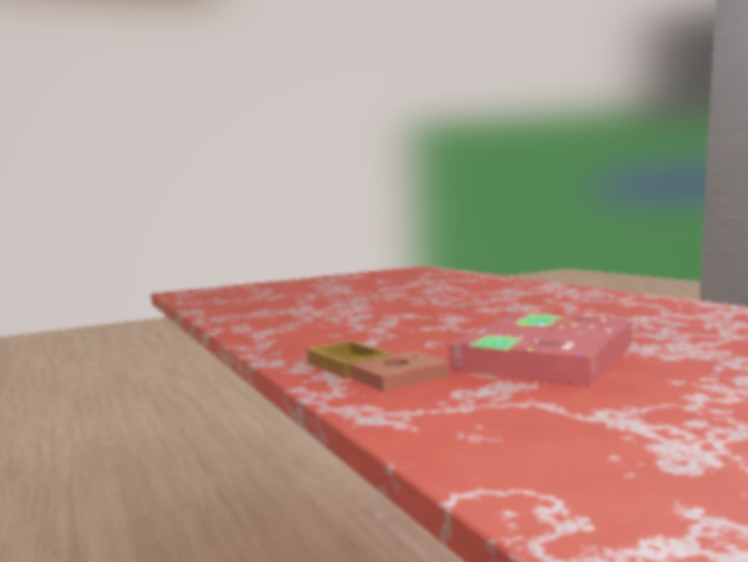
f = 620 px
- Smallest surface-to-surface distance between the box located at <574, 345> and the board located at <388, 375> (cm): 1.4
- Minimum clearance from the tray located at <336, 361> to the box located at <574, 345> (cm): 6.8
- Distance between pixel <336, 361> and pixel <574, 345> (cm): 26.2
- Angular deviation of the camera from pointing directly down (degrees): 83
